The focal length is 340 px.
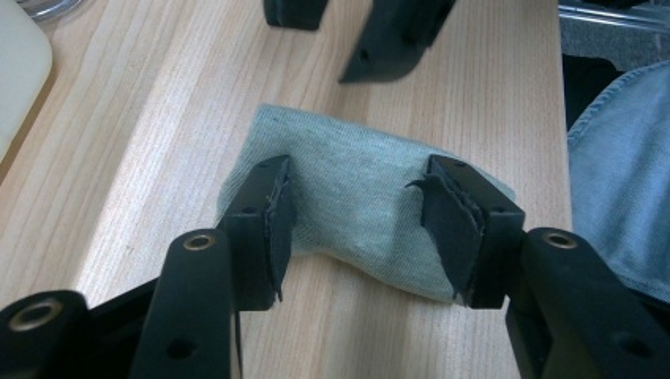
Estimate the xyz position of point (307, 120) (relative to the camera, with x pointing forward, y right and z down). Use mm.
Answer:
(95, -8, -19)

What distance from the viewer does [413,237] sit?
0.323ft

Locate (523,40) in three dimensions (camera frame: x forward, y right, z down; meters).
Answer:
(0.154, 0.086, -0.068)

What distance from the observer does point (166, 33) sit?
0.16 m

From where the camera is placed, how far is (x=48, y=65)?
0.14 metres

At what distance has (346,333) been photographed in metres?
0.11

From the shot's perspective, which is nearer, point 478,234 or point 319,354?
point 478,234

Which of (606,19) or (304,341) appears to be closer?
(304,341)

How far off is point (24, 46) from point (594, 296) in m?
0.20

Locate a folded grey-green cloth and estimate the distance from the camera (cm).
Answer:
(356,196), 10.7 cm

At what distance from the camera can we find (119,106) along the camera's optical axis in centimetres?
14.4

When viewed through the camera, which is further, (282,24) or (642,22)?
(642,22)

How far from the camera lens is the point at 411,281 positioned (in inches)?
4.20

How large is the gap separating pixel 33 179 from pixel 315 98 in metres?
0.12

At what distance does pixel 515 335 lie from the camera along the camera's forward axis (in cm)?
7.2

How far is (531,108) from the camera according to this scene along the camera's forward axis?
0.14 meters

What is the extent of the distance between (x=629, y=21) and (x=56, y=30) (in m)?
1.46

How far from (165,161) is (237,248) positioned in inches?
3.17
